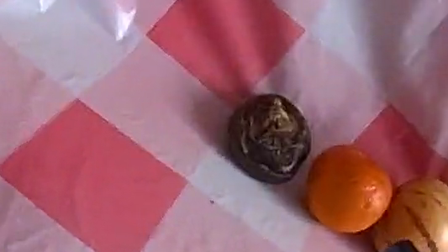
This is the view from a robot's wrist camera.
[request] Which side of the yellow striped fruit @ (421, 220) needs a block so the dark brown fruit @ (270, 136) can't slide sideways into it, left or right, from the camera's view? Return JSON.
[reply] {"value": "left"}
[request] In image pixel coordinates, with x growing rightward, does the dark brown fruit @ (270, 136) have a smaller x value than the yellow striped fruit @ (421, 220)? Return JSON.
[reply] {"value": "yes"}
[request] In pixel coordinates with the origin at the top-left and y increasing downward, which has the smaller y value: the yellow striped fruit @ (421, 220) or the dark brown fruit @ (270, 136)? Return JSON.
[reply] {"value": "the dark brown fruit"}
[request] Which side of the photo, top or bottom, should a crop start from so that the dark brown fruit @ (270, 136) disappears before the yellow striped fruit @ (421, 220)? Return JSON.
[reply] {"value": "top"}
